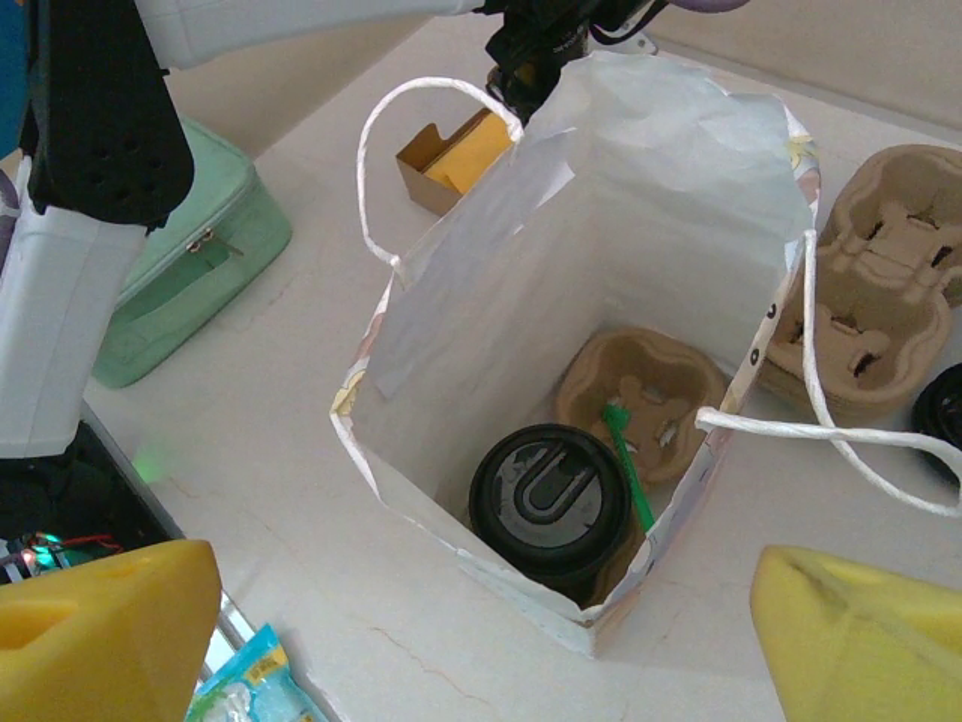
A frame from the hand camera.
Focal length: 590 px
1. Determine whether the black-lidded cup at pixel (552, 498) is within 160 mm of the end-effector fingertips.
No.
2. What's the distance to the white paper bag at pixel (453, 322) from the camera position? A rough figure will do.
281 mm.
3. find the forward offset of the green stirrer at pixel (639, 494) from the fingertips along the gripper's axis
A rough figure will do.
198 mm.
4. Still short of the cardboard carrier at pixel (647, 391) after the jaws advance 500 mm straight ahead?
No.
5. Say whether the arm needs to shift left or right to align with the cardboard carrier at pixel (647, 391).
Right.
